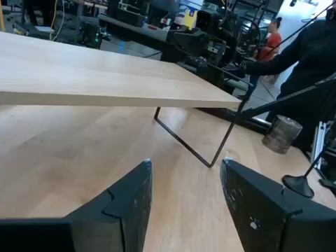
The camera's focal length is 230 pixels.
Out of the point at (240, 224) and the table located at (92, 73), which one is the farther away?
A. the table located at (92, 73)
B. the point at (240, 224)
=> A
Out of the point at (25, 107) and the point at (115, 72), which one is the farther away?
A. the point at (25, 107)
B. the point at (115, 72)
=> A
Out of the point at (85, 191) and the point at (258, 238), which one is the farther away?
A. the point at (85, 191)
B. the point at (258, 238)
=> A
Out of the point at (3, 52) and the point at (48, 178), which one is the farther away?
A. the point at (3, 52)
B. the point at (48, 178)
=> B
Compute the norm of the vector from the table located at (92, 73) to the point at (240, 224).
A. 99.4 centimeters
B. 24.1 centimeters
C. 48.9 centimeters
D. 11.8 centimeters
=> B
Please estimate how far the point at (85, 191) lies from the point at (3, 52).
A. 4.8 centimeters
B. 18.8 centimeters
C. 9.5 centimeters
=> B
